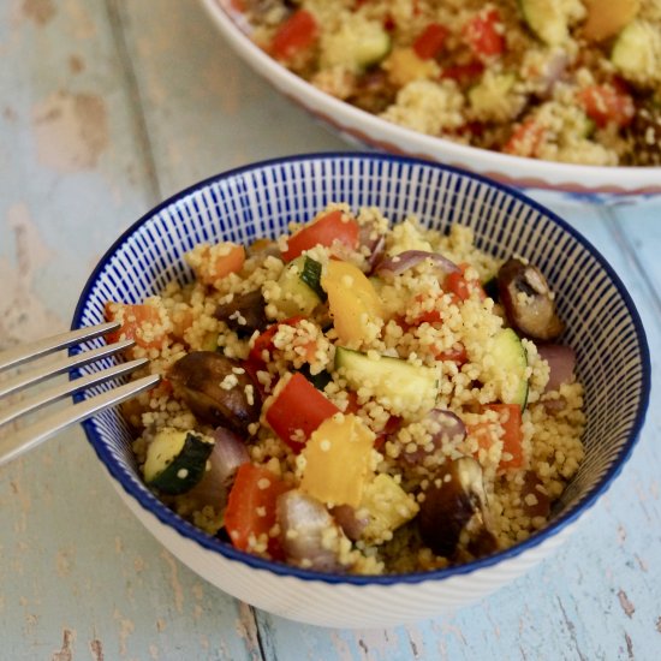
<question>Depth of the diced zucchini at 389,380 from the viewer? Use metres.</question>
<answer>0.344 m</answer>
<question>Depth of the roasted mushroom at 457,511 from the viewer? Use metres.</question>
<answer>0.324 m</answer>
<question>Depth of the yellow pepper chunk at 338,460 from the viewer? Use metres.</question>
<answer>0.329 m</answer>
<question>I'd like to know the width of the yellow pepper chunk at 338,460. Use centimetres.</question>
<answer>2.3 cm</answer>
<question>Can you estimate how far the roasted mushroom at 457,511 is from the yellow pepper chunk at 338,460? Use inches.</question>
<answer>1.2 in</answer>
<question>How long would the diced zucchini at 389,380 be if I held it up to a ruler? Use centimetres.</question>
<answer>2.8 cm</answer>
